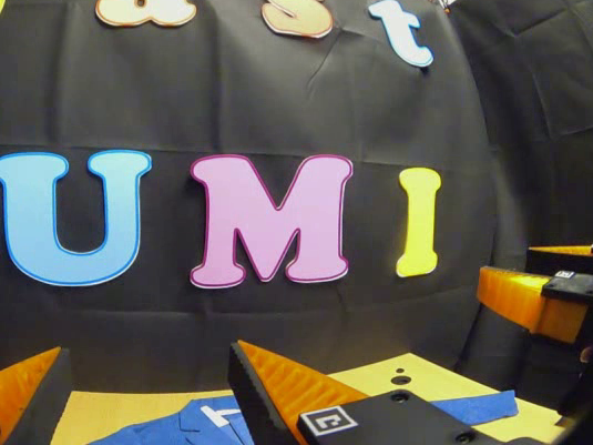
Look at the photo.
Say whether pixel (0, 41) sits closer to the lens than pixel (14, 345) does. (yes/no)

Yes

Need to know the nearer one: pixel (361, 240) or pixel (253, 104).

Pixel (253, 104)

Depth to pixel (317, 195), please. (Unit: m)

About 0.776 m

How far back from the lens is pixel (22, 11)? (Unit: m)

About 0.479 m

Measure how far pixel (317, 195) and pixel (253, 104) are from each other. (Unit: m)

About 0.257 m

